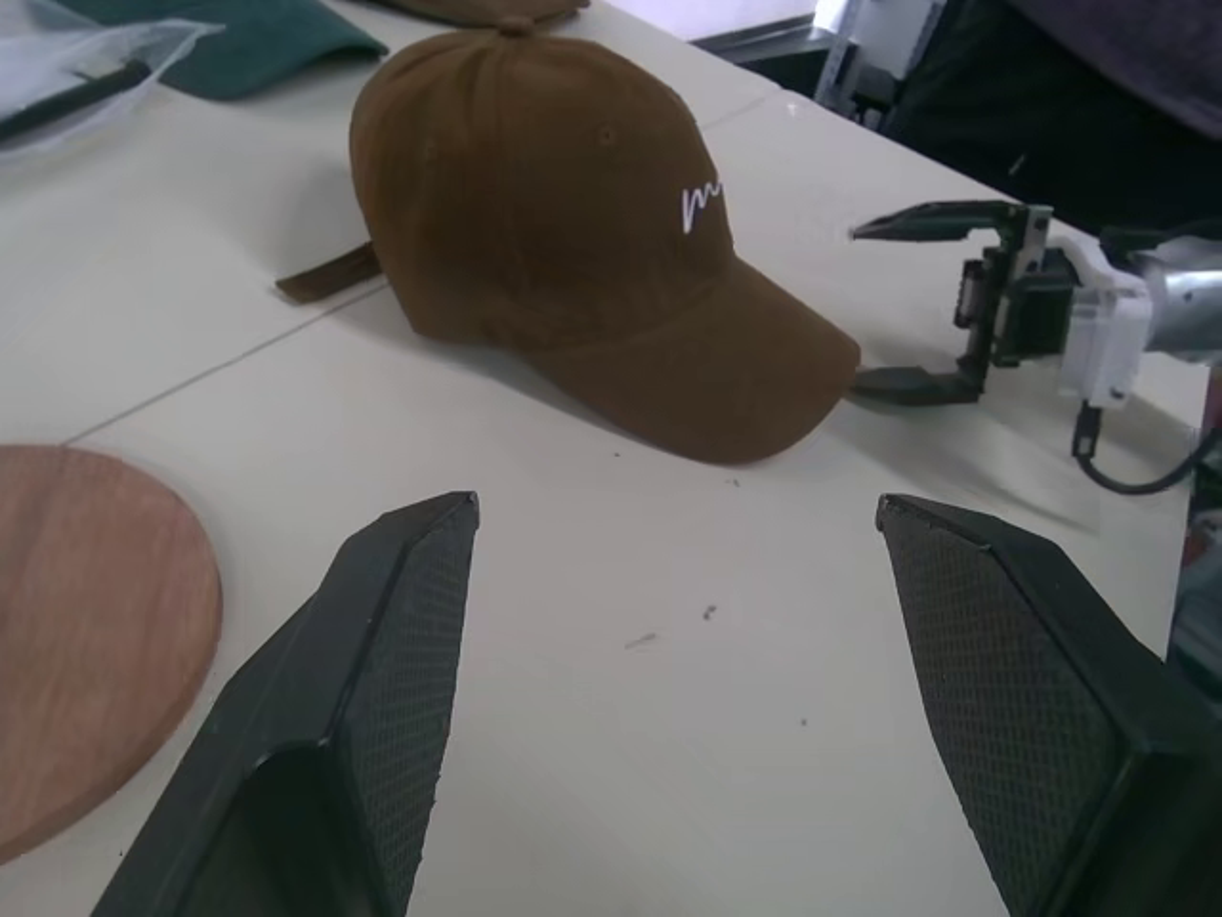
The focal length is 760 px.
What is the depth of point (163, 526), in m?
0.244
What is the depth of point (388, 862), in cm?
6.6
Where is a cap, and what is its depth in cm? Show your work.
Position in the image: (573, 232)
Edge pixels: (352, 115), (859, 355)
Size in pixels = √((859 − 352)² + (355 − 115)²) = 561 px
Real size ≈ 25.4 cm
Depth = focal length × real size ÷ size in pixels = 760 × 25.4 ÷ 561 = 34.4 cm
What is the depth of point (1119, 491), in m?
0.371
